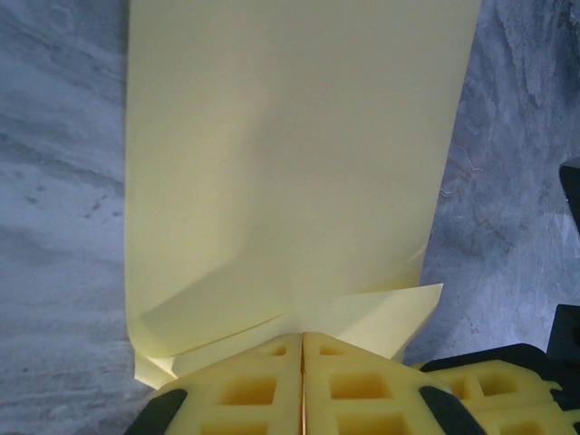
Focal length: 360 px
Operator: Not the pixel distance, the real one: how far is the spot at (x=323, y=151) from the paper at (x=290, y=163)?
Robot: roughly 1.1 cm
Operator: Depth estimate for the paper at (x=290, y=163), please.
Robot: roughly 8.2 cm
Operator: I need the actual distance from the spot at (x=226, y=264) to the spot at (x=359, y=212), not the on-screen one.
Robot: roughly 4.4 cm
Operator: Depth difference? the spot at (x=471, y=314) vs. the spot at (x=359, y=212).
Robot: roughly 7.4 cm
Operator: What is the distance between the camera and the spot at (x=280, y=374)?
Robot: roughly 6.9 cm
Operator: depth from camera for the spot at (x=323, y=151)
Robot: roughly 8.8 cm
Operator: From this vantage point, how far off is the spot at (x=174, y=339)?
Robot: roughly 7.0 cm
